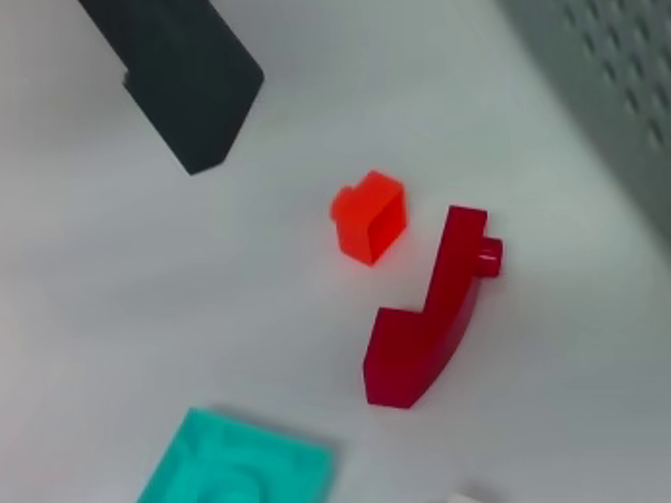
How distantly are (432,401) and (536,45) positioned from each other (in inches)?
3.96

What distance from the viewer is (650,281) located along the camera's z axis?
0.27 metres

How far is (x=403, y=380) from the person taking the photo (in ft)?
0.80

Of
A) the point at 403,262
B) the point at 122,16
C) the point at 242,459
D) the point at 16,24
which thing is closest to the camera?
the point at 122,16

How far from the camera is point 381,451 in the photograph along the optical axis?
0.813 ft

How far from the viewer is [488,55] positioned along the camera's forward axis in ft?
1.05

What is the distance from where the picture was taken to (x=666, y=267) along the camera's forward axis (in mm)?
269

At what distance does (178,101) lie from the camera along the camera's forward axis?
19.7cm

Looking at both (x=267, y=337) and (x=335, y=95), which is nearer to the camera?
(x=267, y=337)

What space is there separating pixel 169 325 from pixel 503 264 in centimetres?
7.9

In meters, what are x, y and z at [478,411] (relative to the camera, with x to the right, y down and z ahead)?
(0.031, 0.034, 0.251)

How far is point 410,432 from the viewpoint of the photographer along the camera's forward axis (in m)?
0.25

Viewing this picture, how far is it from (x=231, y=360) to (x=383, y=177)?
0.181 feet

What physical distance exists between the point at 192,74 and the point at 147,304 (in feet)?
0.32

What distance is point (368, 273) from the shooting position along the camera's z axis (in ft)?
0.91

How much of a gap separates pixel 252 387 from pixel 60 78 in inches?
4.68

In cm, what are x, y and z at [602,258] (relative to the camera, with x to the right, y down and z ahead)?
(6.3, 0.2, 27.3)

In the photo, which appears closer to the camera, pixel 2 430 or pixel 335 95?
pixel 2 430

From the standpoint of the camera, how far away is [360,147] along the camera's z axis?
0.30 m

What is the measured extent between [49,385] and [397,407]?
0.08m

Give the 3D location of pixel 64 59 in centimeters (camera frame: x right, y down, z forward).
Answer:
(-7.5, -5.4, 33.7)

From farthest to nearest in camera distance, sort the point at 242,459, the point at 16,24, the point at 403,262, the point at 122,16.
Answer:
the point at 16,24
the point at 403,262
the point at 242,459
the point at 122,16

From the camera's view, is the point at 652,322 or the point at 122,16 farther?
the point at 652,322
